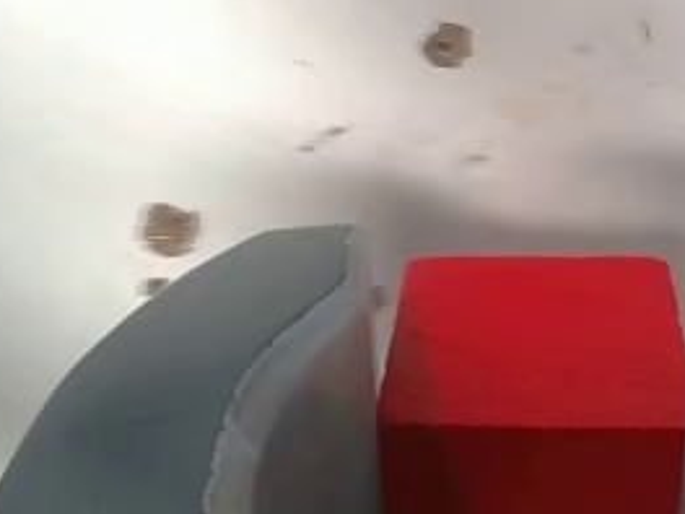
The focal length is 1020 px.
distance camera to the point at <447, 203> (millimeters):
189
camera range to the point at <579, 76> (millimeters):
173
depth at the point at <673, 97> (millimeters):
172
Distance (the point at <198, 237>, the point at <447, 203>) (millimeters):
49
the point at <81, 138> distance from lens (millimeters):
191
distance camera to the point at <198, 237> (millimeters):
199
